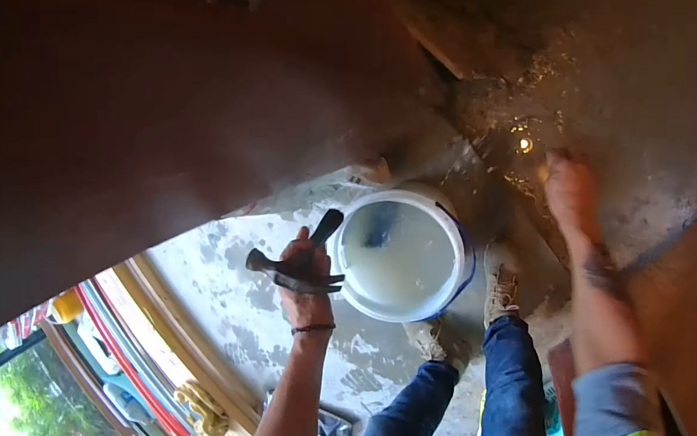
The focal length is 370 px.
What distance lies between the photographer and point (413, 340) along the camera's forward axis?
1.052m

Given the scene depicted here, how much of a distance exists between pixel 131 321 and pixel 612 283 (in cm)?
172.4

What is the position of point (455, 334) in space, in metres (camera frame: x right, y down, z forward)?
(0.315, 0.345, 1.017)

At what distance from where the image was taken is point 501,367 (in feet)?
2.136

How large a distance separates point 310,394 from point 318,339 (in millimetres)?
77

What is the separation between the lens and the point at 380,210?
813 millimetres

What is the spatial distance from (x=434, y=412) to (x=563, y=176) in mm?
572

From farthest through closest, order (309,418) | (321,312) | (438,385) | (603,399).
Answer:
(438,385) > (321,312) > (309,418) > (603,399)

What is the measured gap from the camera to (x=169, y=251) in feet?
4.506

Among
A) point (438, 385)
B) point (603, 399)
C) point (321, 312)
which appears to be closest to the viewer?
point (603, 399)

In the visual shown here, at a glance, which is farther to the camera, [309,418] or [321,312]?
[321,312]

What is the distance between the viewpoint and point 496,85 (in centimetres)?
90.3

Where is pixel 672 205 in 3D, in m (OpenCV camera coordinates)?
(0.974, -0.057, 0.783)

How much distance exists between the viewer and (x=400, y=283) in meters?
0.836

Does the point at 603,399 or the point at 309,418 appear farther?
the point at 309,418

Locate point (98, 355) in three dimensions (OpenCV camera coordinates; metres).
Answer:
(-1.467, 0.759, 1.645)

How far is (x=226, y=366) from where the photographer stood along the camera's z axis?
4.663ft

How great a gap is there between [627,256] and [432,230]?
69.9 centimetres

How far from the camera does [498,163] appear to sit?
965mm

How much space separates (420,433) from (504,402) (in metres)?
0.208

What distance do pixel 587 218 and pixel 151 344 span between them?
1.660 m

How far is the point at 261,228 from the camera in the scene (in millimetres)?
1186
